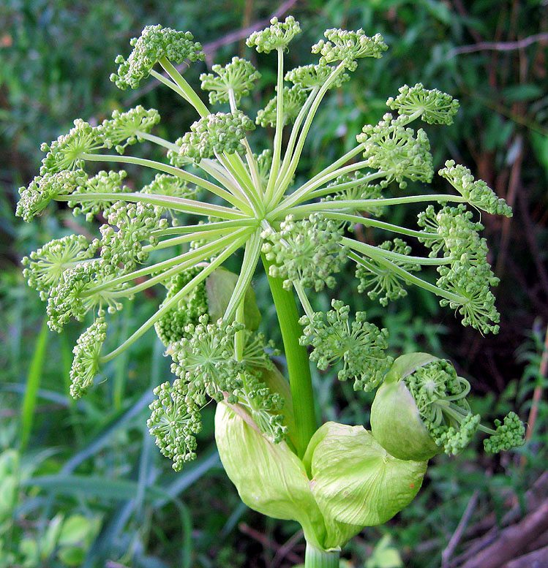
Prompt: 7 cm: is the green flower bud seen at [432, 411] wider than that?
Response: No.

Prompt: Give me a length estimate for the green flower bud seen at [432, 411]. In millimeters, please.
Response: About 45 mm, I think.

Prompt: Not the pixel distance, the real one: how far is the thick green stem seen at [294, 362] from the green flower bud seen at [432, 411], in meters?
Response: Around 0.049 m.

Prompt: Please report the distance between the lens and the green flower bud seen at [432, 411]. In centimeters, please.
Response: The depth is 25.0 cm.

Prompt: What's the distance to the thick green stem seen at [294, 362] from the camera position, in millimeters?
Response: 275 mm from the camera.

